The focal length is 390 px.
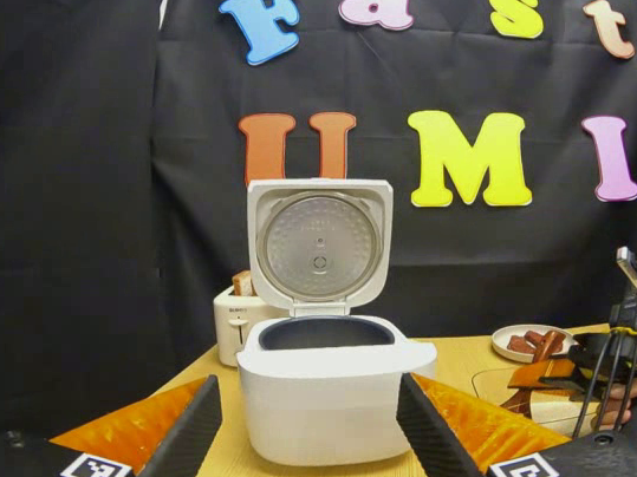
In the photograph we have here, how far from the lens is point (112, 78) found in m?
0.772

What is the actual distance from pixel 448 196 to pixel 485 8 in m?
0.676

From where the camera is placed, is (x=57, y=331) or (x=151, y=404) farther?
(x=57, y=331)

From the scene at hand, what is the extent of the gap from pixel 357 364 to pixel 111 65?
94.2cm

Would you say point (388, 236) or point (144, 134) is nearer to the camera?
point (388, 236)

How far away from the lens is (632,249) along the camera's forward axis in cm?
79.7

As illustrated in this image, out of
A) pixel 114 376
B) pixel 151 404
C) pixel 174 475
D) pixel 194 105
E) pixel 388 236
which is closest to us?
pixel 174 475

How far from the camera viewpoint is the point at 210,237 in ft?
3.121

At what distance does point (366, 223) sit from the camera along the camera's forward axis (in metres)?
0.588

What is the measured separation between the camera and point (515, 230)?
89.3 centimetres

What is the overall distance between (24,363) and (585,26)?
1816 mm

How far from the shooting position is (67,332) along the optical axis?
69.7cm

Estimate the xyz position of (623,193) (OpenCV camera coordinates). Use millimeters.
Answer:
(852, -131, 795)

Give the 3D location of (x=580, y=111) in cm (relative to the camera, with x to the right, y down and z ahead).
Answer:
(74.6, -39.9, 82.4)

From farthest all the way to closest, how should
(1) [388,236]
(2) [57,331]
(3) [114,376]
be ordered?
(3) [114,376]
(2) [57,331]
(1) [388,236]

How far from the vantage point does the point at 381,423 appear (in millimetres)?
357

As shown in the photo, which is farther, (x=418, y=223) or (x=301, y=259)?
(x=418, y=223)

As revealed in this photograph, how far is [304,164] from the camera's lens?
95.2 cm

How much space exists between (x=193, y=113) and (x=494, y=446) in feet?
3.431

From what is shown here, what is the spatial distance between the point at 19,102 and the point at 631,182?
1546 mm

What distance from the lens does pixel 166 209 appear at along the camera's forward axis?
0.965 m

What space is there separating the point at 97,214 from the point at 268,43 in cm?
70.4

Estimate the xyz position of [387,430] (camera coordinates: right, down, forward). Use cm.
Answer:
(7.4, 24.1, 36.2)
